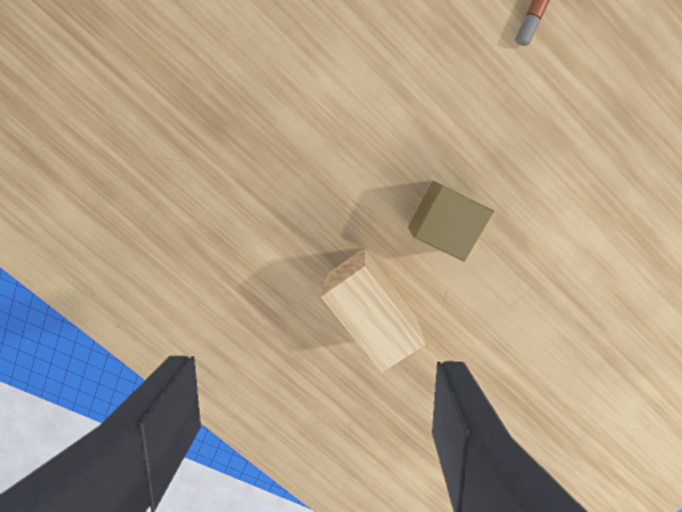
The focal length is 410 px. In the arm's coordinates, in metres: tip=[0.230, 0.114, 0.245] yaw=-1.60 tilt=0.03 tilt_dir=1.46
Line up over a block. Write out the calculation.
Block: pixel (372, 310)
Spot straight below the gripper: (342, 260)
Error right in the image ≈ 0.018 m
Error up in the image ≈ -0.015 m
Image right, in the arm's axes = (cos(yaw), sin(yaw)) = (cos(-1.60), sin(-1.60)) = (-0.029, -1.000)
Image up, in the arm's axes = (-sin(yaw), cos(yaw)) = (1.000, -0.029)
Move = error right × image right + error up × image up = 0.018 × (-0.029, -1.000) + (-0.015) × (1.000, -0.029) = (-0.016, -0.018) m
Goal = tip + move = (0.230, 0.114) + (-0.016, -0.018) = (0.214, 0.096) m
Length of the move = √((-0.016)² + (-0.018)²) = 0.024 m
Lined up before the move (within 0.02 m)? 0.024 ≥ 0.02, so no
